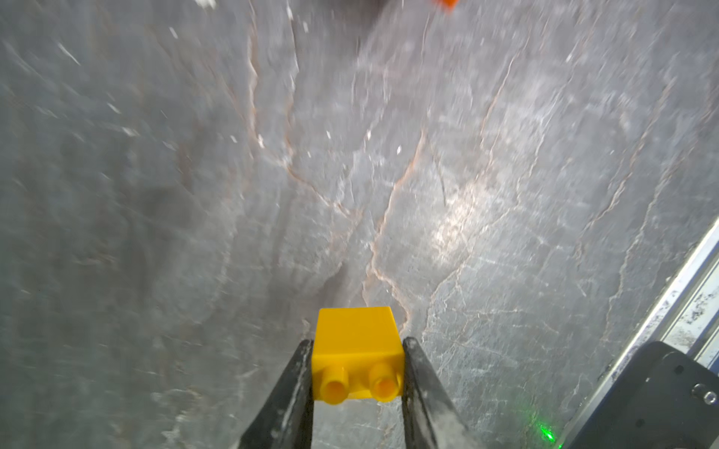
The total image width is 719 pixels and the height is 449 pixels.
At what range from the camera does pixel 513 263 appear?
15.2 cm

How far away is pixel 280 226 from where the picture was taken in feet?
0.466

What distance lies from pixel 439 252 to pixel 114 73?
0.195 m

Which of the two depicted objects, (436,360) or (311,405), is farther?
(436,360)

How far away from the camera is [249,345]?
5.90 inches

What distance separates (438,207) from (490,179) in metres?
0.034

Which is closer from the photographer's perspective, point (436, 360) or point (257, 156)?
point (257, 156)

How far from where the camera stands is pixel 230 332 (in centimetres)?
14.8

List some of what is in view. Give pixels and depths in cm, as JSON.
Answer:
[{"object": "yellow sloped brick", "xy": [354, 330], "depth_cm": 9.2}]

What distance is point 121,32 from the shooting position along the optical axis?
4.97 inches

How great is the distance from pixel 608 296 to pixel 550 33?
15.2 centimetres

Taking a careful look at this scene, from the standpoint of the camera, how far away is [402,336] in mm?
154

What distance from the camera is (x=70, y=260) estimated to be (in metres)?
0.139

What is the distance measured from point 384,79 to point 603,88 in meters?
0.125

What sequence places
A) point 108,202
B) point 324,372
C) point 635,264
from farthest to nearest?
1. point 635,264
2. point 108,202
3. point 324,372

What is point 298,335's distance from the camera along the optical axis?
0.150 metres

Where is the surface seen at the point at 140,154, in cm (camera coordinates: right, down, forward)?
(-11.6, -3.0, 13.4)

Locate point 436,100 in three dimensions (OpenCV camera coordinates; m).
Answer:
(0.043, -0.058, 0.138)
